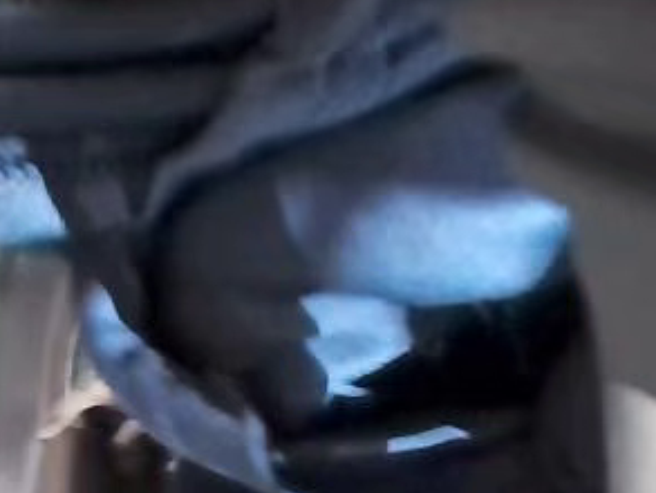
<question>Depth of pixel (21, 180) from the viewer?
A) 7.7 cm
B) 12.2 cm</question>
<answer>B)</answer>
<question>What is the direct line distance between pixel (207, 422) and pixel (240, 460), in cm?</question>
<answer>0.8 cm</answer>
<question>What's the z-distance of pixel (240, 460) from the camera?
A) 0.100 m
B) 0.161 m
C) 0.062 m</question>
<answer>A)</answer>
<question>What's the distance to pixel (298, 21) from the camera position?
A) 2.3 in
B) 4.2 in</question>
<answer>B)</answer>
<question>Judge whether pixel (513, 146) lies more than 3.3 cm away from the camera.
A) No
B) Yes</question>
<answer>B)</answer>
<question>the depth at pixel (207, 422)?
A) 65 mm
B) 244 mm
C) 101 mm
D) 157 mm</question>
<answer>C)</answer>
